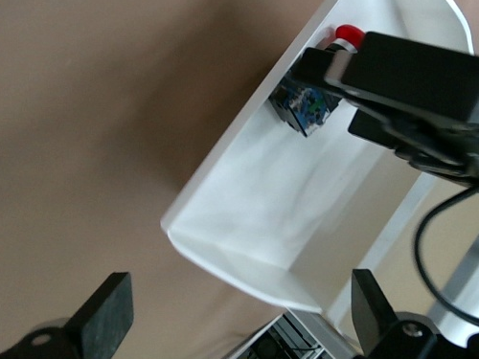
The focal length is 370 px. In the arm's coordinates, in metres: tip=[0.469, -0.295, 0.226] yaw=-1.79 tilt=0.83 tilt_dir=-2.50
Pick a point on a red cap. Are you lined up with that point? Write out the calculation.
Red cap: pixel (348, 33)
Spot straight below the gripper: (74, 96)
Error right in the picture ≈ 0.162 m
Error up in the picture ≈ 0.055 m
Picture right, in the arm's axes = (cos(yaw), sin(yaw)) = (cos(-1.79), sin(-1.79)) = (-0.217, -0.976)
Picture up, in the arm's axes = (-sin(yaw), cos(yaw)) = (0.976, -0.217)
Move = error right * picture right + error up * picture up = 0.162 * (-0.217, -0.976) + 0.055 * (0.976, -0.217) = (0.019, -0.170) m
New position = tip + move = (0.469, -0.295) + (0.019, -0.170) = (0.488, -0.465) m
Length of the move = sqrt(0.019^2 + (-0.170)^2) = 0.171 m
Lined up (within 0.02 m)? 0.171 >= 0.02, so no
